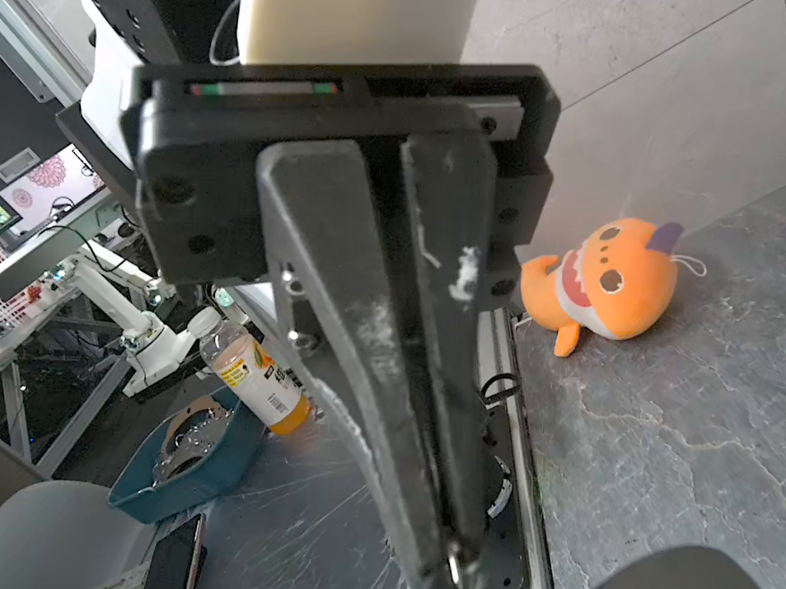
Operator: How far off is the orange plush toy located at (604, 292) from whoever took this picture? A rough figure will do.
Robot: about 55 cm
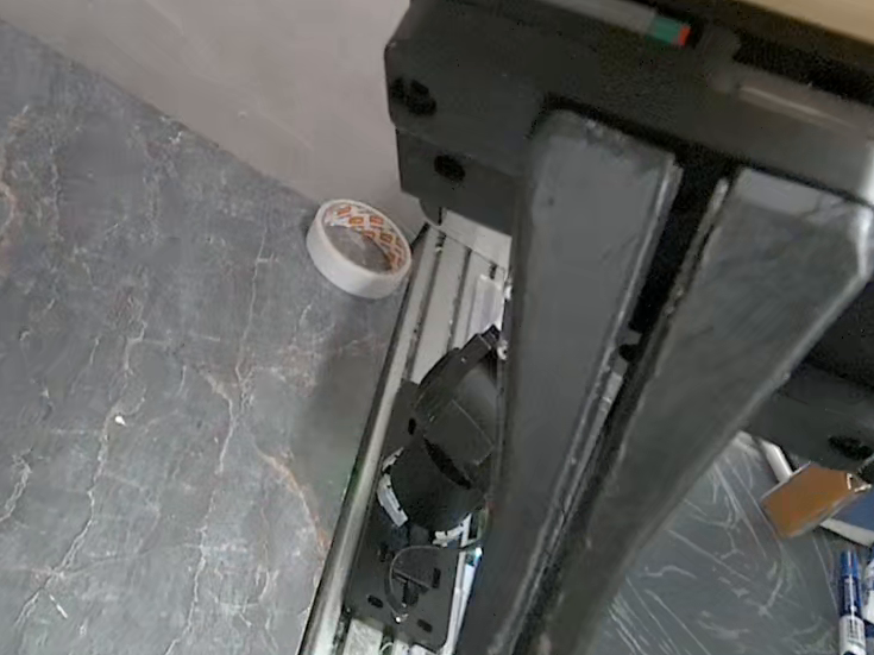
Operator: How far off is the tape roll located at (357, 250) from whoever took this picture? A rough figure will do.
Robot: about 70 cm
